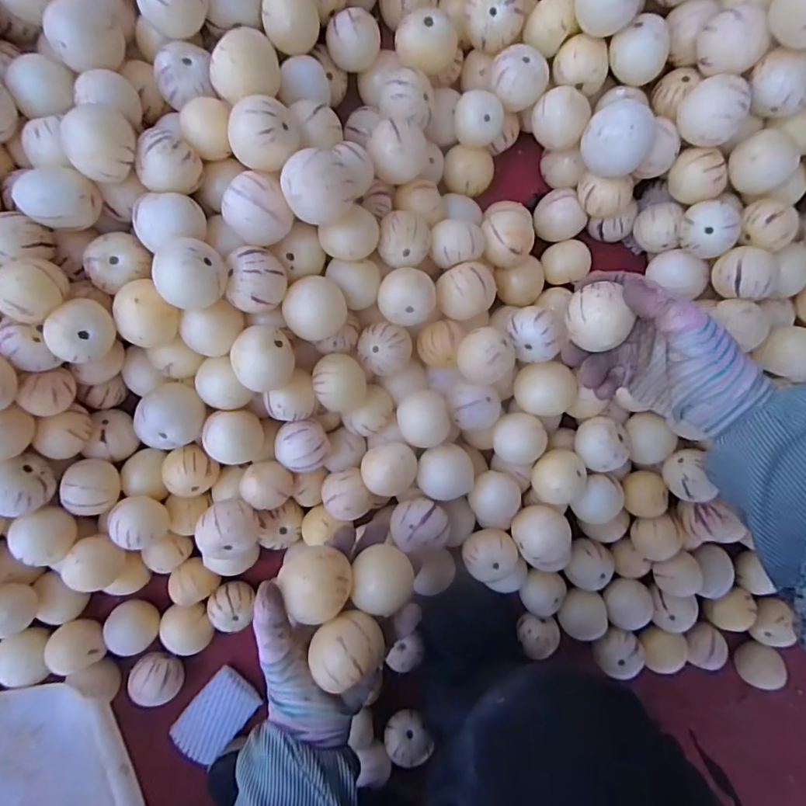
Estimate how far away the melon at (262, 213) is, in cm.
39.3
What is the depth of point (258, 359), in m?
0.39
